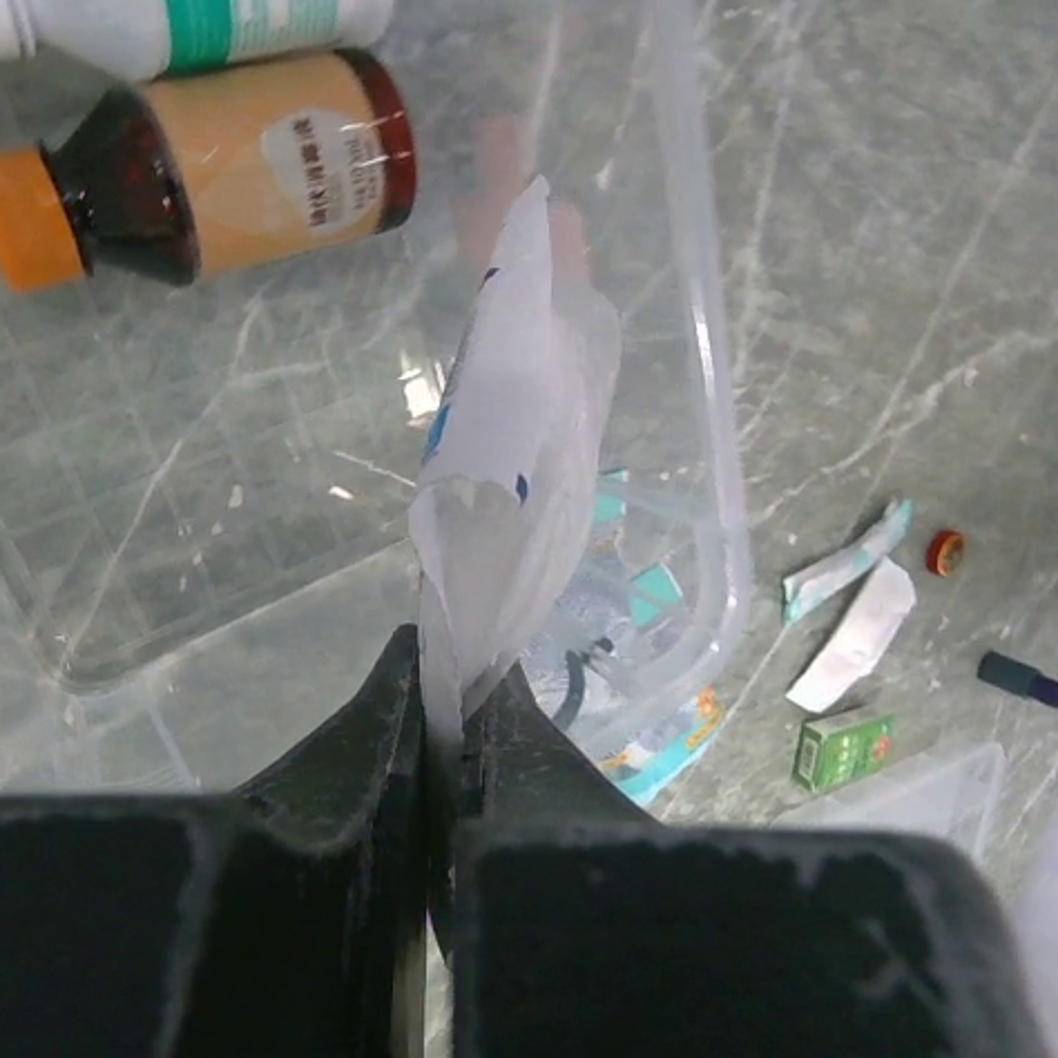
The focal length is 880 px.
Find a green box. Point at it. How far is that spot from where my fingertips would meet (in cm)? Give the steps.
Where the fingertips would meet: pixel (505, 651), depth ≈ 14.9 cm
Green box: pixel (844, 748), depth ≈ 45.4 cm
Ahead = object depth − fingertip depth = 45.4 − 14.9 = 30.5 cm
Right of the fingertips ≈ 18.0 cm
Down from the fingertips ≈ 8.9 cm
Total distance = √(ahead² + right² + down²) = √(30.5² + 18.0² + 8.9²) = 36.5 cm
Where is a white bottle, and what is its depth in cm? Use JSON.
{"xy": [130, 39], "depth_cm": 18.3}
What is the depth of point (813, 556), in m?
0.42
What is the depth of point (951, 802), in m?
0.58
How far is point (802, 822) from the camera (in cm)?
48.7
